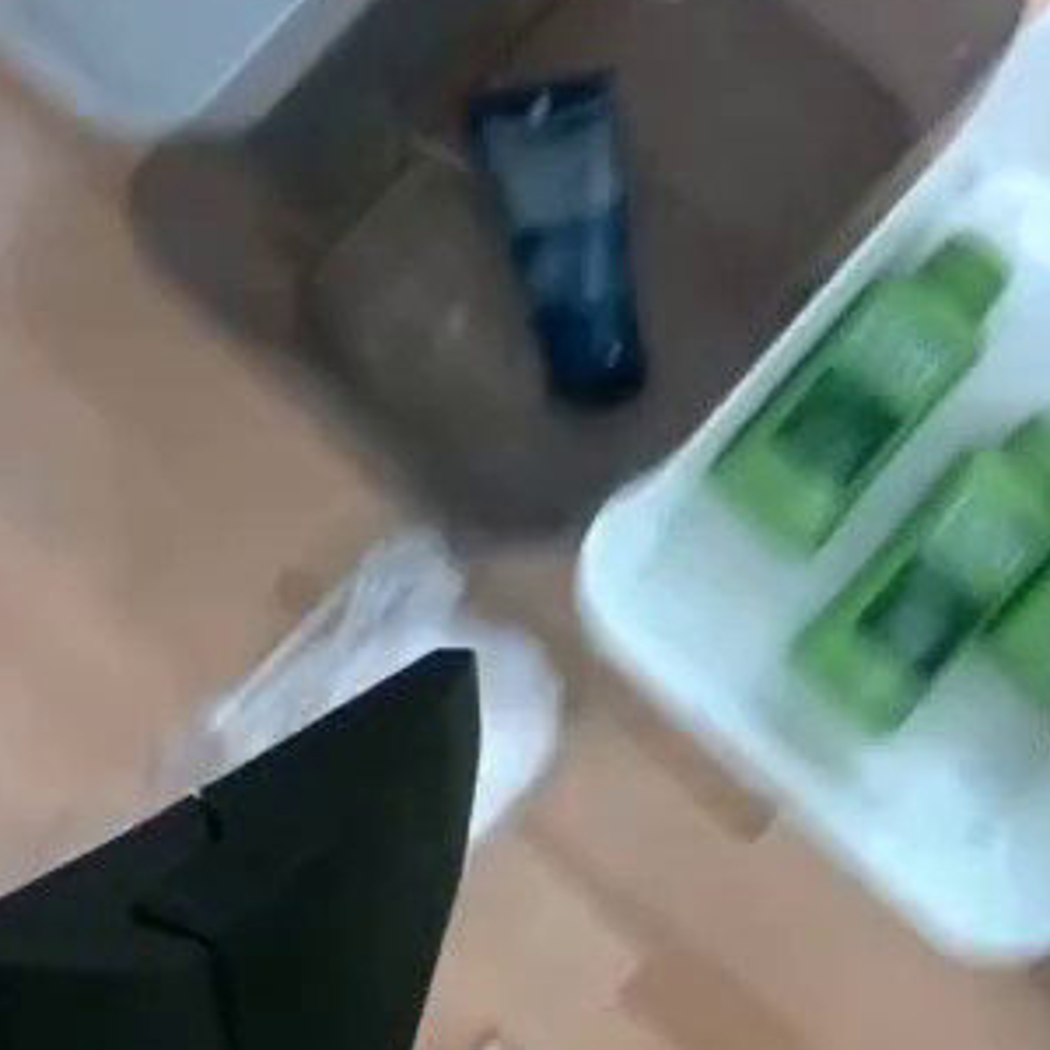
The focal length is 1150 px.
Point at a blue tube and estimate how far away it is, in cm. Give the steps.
Location: (540, 131)
Opposite edges: (513, 251), (627, 236)
Size in the image = sqrt((627 - 513)^2 + (251 - 236)^2) = 115 px
Actual size: about 3.3 cm
Distance from the camera = focal length * actual size / size in the image = 1150 * 3.3 / 115 = 33.0 cm
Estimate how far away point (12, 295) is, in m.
0.354
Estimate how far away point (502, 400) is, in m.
0.343
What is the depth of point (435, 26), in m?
0.322
